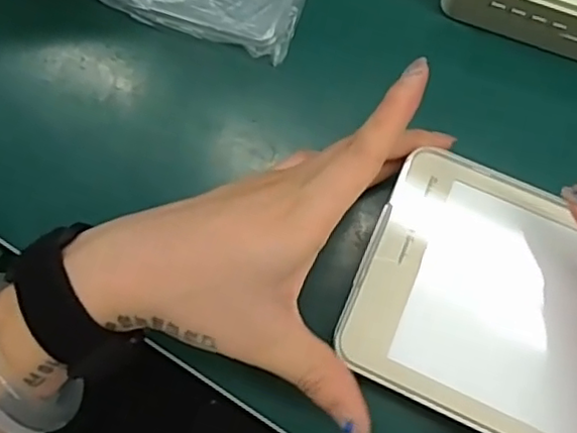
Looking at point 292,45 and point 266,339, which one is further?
point 292,45

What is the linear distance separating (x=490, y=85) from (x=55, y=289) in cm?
24.7

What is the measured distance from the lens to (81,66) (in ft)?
1.18

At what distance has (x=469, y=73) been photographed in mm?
343

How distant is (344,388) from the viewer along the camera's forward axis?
25.8 cm

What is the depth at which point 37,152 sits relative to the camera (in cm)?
36.4

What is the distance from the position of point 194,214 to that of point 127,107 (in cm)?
13.4

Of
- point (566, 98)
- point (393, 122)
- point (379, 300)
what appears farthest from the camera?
point (566, 98)

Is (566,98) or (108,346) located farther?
(566,98)

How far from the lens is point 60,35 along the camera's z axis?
0.35 meters

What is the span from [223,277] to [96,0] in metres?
0.20

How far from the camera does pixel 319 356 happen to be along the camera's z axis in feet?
0.84

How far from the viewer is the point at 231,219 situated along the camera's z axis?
0.831ft

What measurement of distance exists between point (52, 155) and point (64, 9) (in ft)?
0.28

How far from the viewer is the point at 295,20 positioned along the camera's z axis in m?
0.34

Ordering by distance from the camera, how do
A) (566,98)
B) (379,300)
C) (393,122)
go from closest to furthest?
(393,122), (379,300), (566,98)

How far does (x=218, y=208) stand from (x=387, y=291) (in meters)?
0.09

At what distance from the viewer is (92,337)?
0.25 meters

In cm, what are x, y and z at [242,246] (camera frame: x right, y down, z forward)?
(-1.8, 1.1, 24.9)

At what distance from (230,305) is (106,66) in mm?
186

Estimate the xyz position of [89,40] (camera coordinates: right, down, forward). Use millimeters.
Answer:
(-118, -104, 355)

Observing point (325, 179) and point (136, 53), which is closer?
point (325, 179)

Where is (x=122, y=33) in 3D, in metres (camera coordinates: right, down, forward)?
(-0.098, -0.108, 0.353)
